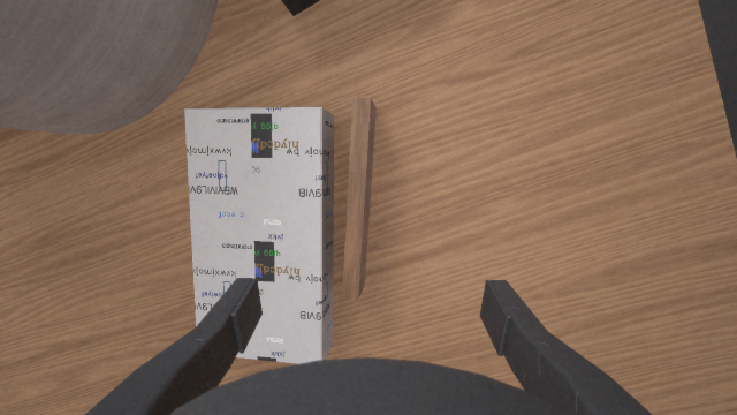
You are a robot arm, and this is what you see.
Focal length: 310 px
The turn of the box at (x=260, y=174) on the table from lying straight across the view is 89 degrees.
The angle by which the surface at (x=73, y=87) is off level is 89 degrees.
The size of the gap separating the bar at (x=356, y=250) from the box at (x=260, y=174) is 0.4 inches.
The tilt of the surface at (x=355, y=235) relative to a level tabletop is 0 degrees.
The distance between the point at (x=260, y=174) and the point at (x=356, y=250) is 2.5 inches.
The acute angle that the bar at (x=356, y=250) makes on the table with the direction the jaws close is 87 degrees.
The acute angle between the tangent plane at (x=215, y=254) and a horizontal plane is 0 degrees.
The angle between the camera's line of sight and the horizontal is 80 degrees.
